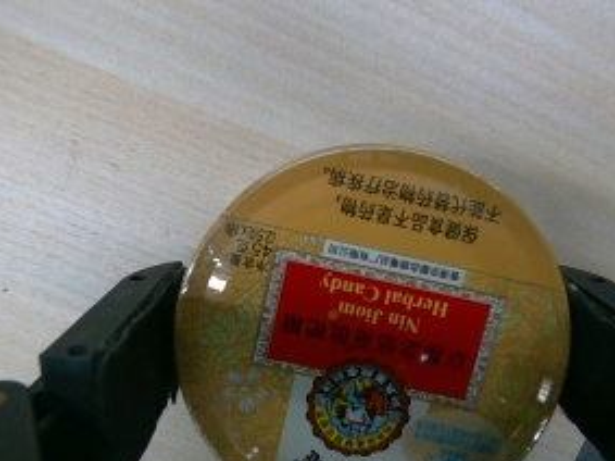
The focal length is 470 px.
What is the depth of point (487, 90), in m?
0.101
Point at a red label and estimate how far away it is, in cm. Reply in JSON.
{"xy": [348, 316], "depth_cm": 7.1}
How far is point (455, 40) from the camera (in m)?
0.100
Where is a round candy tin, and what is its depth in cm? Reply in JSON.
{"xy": [372, 331], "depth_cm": 7.2}
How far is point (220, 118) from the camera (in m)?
0.102
